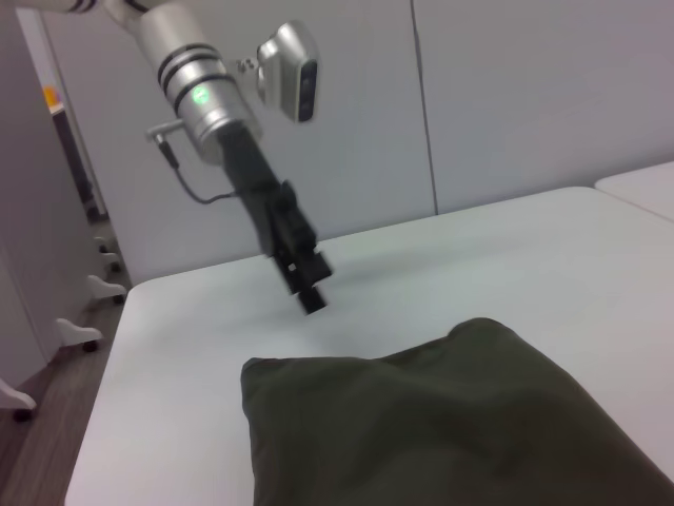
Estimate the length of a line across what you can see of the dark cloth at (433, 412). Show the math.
Actual size ≈ 23.6 cm
Opposite edges: (245, 412), (605, 412)
Size in the image = 605 − 245 = 360 px
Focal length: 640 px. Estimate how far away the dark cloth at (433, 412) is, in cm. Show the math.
Distance from the camera = focal length × actual size / size in the image = 640 × 23.6 / 360 = 42.0 cm
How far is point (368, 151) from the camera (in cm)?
79.1
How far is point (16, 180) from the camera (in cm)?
208.4
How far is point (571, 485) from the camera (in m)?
0.351
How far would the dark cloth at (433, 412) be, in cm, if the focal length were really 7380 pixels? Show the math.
Distance from the camera = focal length × actual size / size in the image = 7380 × 23.6 / 360 = 483.8 cm
